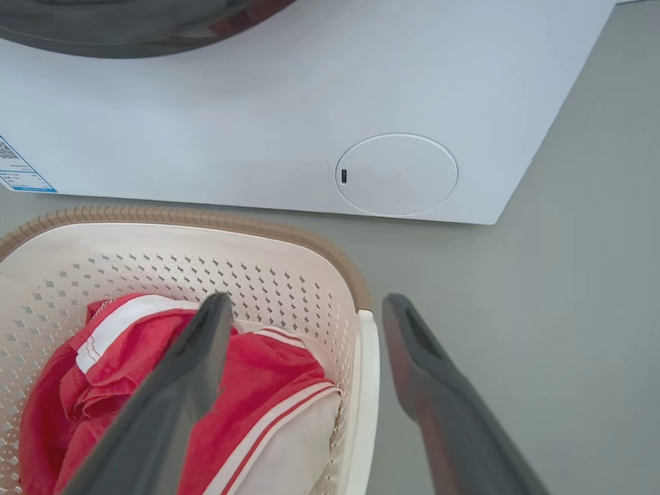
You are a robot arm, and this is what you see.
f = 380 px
What's the z-distance of the spot at pixel x=391, y=225 from the camera?
=> Somewhere near 47.8 centimetres.
Depth of the spot at pixel x=551, y=179 from the viewer?
=> Roughly 50.3 centimetres.
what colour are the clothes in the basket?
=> red and white
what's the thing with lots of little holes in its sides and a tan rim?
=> it's a laundry basket.
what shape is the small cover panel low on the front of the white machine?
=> it's round, like a circle.
what depth is the basket seen at x=153, y=264 at
=> It's about 32.8 centimetres away.
